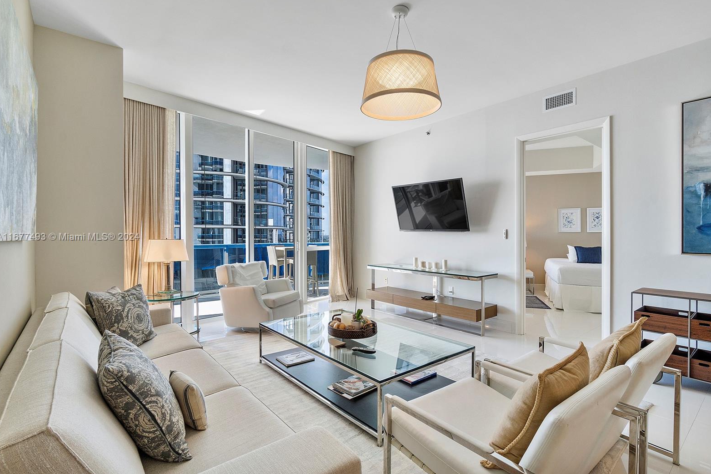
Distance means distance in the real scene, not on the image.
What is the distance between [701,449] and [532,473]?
5.72ft

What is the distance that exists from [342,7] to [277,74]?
1.24 m

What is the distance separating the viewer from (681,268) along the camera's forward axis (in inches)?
116

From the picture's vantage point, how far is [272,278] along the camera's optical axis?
5.50m

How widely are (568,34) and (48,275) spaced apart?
450cm

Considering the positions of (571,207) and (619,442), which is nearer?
(619,442)

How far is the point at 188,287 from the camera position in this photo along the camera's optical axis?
4.38m

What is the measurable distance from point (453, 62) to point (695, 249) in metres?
2.59

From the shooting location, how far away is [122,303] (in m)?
2.46

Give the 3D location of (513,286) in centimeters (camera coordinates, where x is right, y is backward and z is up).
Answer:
(192, -422, -60)

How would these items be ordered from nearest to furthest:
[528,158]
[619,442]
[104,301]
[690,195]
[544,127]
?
[619,442] → [104,301] → [690,195] → [544,127] → [528,158]

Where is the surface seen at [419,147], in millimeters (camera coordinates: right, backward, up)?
(980, -5312, 1361)

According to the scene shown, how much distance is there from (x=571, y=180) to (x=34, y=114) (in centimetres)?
875

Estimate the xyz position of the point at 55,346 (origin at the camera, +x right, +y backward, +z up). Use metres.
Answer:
(-1.09, -1.28, -0.40)

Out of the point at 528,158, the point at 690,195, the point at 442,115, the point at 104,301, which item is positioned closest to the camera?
the point at 104,301

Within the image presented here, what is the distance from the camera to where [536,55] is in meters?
3.11

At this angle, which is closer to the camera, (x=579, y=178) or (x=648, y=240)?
(x=648, y=240)

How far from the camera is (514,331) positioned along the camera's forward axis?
4244mm

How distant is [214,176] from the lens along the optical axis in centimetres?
472

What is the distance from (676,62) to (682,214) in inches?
52.4

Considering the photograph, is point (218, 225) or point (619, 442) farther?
point (218, 225)

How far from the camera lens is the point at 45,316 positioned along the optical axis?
183 centimetres

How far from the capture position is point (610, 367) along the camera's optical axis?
133 cm
